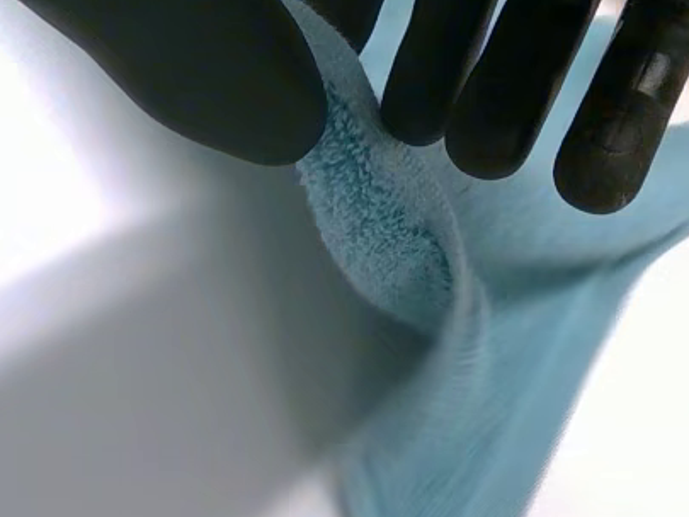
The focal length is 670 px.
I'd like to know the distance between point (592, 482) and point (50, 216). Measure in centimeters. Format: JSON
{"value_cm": 30.2}

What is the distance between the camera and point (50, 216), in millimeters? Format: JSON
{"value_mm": 307}

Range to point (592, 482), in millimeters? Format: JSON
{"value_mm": 360}

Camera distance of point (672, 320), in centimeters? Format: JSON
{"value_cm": 44.2}

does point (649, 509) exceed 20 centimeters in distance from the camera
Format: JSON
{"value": true}

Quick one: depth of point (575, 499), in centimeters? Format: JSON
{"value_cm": 35.1}

